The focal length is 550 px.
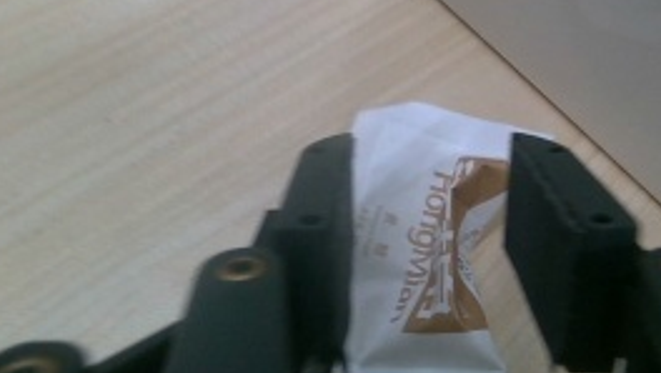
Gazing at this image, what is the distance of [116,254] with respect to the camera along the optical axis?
4.96 inches

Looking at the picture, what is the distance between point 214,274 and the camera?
0.234ft

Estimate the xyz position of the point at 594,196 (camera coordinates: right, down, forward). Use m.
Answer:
(0.039, 0.002, 0.077)

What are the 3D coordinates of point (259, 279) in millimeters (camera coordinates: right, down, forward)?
(-9, 11, 69)

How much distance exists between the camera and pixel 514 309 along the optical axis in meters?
0.126

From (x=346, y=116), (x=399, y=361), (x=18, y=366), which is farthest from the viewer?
(x=346, y=116)

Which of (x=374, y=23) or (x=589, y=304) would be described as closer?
(x=589, y=304)

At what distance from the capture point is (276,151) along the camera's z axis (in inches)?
5.43

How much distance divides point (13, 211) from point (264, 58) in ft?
0.226

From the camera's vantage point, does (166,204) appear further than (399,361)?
Yes

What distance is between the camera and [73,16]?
0.149 meters

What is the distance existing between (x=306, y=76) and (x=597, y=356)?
0.325 feet

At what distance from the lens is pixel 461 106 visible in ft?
0.479

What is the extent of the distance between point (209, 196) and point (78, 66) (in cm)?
5.0

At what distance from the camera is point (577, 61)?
0.130 m

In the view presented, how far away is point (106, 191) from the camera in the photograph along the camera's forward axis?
13.1cm

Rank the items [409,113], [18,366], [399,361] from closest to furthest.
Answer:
[18,366] < [399,361] < [409,113]

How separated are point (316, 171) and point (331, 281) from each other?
0.021m

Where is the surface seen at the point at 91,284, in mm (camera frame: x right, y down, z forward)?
(-51, 21, 123)

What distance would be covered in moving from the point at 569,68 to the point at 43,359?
0.414 ft

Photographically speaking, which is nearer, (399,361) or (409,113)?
(399,361)

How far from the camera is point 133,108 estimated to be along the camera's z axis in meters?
0.140

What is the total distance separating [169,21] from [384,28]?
60 millimetres
